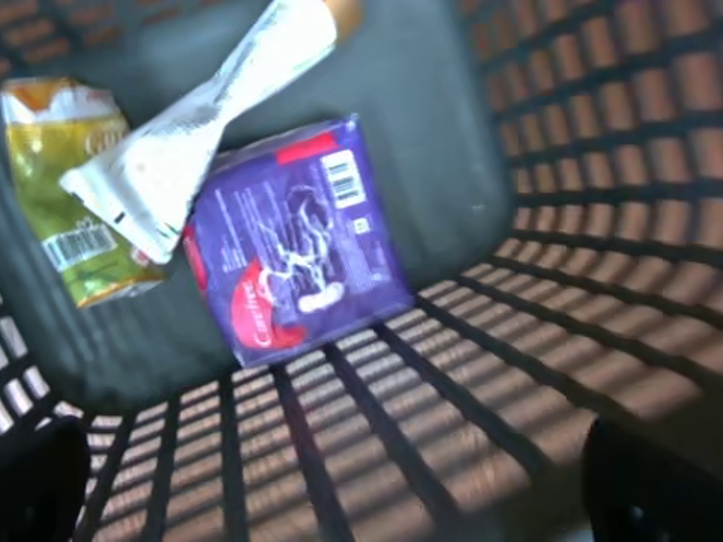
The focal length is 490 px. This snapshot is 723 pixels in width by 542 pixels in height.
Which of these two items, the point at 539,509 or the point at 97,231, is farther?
the point at 97,231

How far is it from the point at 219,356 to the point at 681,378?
0.264 m

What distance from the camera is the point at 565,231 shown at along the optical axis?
326mm

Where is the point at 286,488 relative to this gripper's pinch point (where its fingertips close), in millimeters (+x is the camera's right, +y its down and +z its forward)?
(-25, 60, 113)

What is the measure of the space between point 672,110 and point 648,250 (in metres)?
0.071

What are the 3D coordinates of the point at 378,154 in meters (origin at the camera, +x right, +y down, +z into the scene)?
(0.012, -0.083, 0.349)

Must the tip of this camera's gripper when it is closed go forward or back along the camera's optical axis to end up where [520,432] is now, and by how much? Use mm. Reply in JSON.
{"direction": "forward", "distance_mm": 99}

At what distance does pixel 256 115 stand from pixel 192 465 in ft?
0.723

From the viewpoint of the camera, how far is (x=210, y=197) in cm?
28.0

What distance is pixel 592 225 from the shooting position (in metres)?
0.306

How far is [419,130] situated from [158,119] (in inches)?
6.97

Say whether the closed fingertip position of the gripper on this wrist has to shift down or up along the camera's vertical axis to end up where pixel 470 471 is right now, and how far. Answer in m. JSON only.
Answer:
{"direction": "down", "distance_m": 0.041}

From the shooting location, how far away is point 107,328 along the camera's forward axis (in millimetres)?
315

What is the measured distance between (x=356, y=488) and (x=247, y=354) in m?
0.130

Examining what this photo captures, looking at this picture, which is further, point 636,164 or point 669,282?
point 636,164

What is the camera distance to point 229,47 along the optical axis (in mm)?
311

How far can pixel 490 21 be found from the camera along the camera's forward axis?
32.5 cm

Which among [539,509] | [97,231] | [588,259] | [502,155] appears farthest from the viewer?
[502,155]

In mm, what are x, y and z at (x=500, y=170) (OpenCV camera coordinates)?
(102, -74, 370)

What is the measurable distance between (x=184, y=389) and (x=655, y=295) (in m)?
0.287

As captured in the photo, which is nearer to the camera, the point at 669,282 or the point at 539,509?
the point at 539,509

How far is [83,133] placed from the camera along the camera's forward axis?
0.259 meters

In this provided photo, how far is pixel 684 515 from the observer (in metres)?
0.066

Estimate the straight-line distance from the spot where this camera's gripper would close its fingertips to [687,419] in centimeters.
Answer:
14.3

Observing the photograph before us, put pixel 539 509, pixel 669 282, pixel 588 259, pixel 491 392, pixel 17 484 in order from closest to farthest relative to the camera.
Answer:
pixel 17 484 → pixel 539 509 → pixel 491 392 → pixel 669 282 → pixel 588 259

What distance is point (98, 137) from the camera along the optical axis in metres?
0.268

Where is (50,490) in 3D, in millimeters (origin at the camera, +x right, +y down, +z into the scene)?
(-54, 38, 81)
